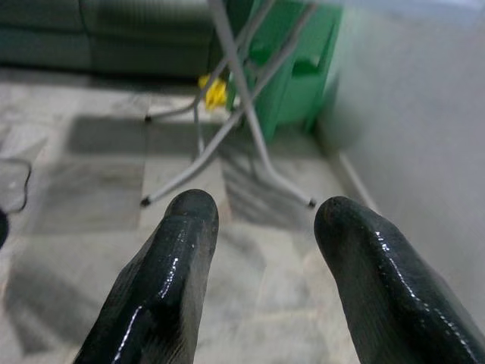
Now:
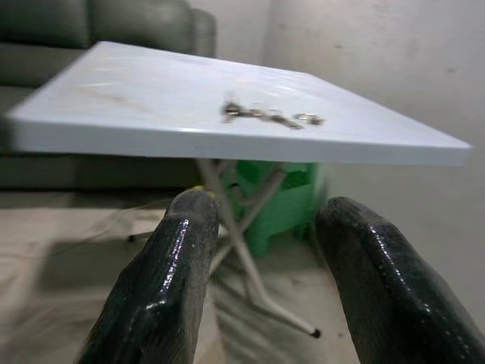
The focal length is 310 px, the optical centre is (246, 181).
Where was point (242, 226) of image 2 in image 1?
[254, 93]
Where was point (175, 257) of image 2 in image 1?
on the gripper
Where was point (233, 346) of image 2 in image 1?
[239, 206]
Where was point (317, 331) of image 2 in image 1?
[312, 201]
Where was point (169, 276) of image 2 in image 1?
on the gripper
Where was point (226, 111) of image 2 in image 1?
out of view
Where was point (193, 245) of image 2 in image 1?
on the gripper
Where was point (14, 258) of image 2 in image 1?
[43, 125]
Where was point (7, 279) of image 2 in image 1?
[41, 140]
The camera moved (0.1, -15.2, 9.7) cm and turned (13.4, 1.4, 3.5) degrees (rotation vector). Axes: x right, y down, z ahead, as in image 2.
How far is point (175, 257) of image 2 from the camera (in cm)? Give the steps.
Same point in image 1: it moves with the camera, so can't triangulate
Depth ≈ 6.5 cm
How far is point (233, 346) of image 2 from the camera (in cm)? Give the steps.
Same point in image 1: (239, 206)
Lens distortion: small
Without the rotation = (239, 206) rotated by (-13.4, -1.4, -3.5) degrees = (235, 282)
Disparity in y = 282 - 346 = -64 px
Pixels from centre = 282 - 181 = 101 px
Depth = (focal length * move down - pixels from centre * move ahead) / disparity = (310 * (-15.2) - 101 * 9.7) / (-64) = (-4712 - 979.7) / (-64) = -5691.7 / (-64) = 88.9 cm
